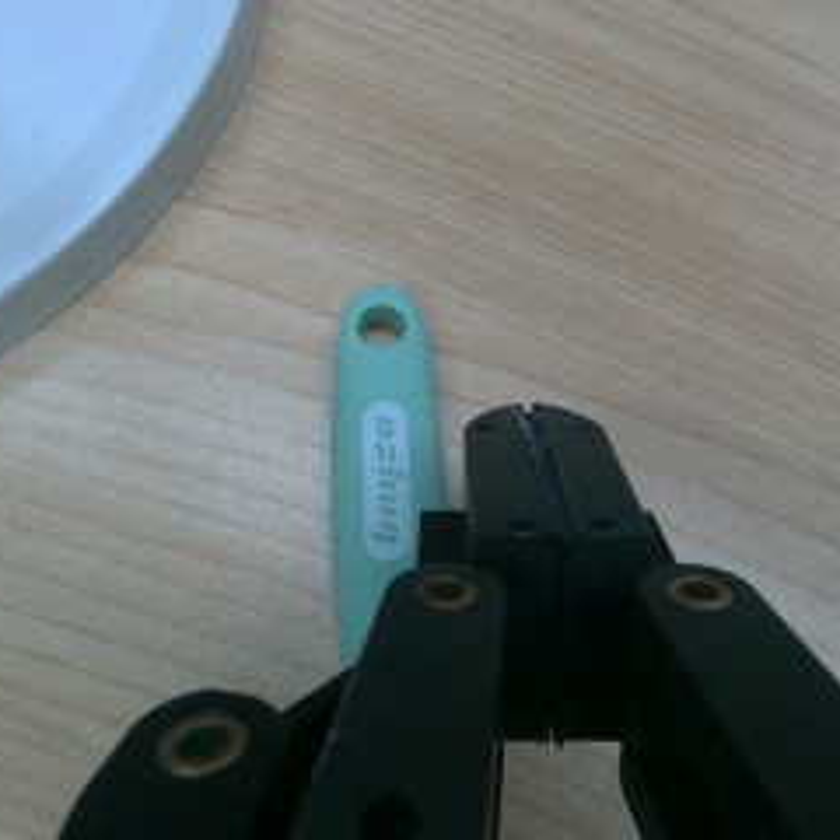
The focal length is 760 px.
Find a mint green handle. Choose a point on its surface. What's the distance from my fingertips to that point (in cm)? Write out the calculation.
Where the fingertips would meet: at (524, 463), depth ≈ 11.2 cm
Mint green handle: at (383, 474), depth ≈ 11.6 cm
Ahead = object depth - fingertip depth = 11.6 - 11.2 = 0.4 cm
Right of the fingertips ≈ -2.1 cm
Down from the fingertips ≈ 0.2 cm
Total distance = sqrt(ahead^2 + right^2 + down^2) = sqrt(0.4^2 + (-2.1)^2 + 0.2^2) = 2.1 cm
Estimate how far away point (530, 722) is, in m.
0.080
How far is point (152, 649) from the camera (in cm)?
11.3
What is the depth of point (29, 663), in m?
0.112
